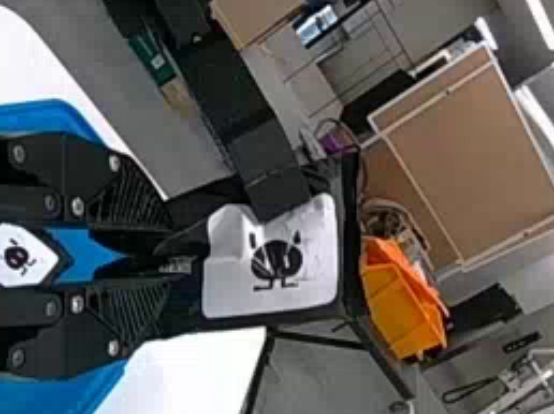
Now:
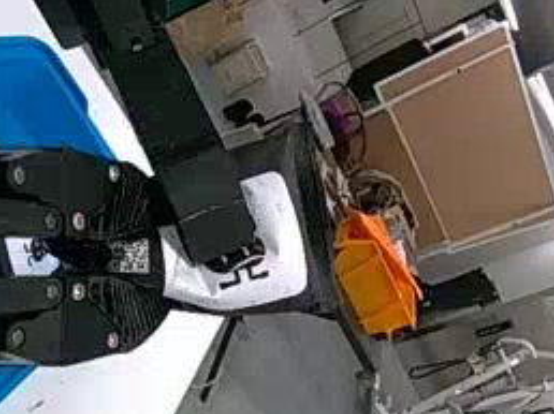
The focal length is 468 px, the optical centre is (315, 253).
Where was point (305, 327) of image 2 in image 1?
[334, 365]
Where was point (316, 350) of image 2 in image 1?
[346, 386]
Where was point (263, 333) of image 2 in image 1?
[291, 376]
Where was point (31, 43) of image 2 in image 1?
[55, 105]
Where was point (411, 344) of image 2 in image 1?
[439, 369]
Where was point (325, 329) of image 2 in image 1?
[354, 363]
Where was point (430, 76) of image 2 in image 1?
[421, 101]
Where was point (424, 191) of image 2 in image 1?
[430, 213]
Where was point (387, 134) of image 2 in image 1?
[386, 161]
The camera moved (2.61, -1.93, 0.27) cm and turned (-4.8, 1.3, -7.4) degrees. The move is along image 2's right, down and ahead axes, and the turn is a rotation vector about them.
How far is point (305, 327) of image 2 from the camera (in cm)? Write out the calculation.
Same point in image 1: (334, 365)
Lens distortion: small
With the camera's turn undone = (334, 365) rotated by (4.8, -1.3, 7.4) degrees = (311, 325)
Shift in x = 311 - 305 = 6 px, too small to triangulate
Depth: about 302.9 cm
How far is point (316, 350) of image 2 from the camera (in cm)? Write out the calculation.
Same point in image 1: (346, 386)
Lens distortion: small
With the camera's turn undone = (346, 386) rotated by (4.8, -1.3, 7.4) degrees = (320, 347)
Shift in x = 320 - 316 = 4 px, too small to triangulate
Depth: about 302.6 cm
